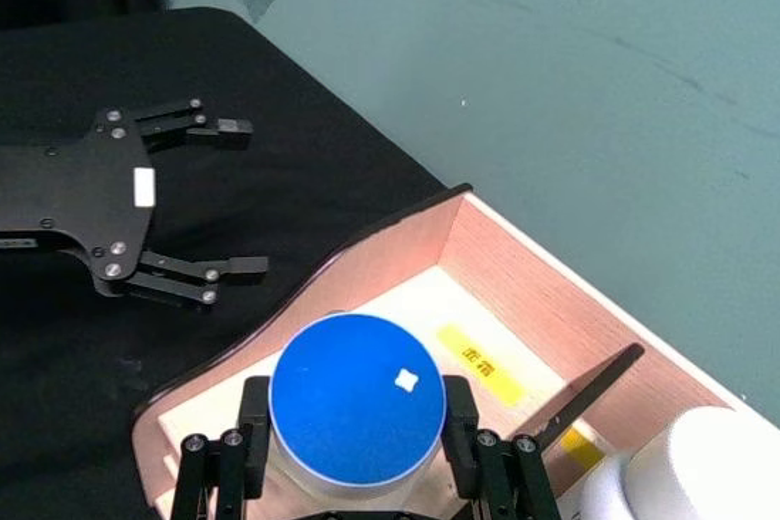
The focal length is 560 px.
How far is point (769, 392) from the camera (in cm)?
35.8
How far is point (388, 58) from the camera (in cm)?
54.4
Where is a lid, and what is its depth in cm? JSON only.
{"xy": [354, 394], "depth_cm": 14.7}
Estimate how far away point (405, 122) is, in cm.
55.5
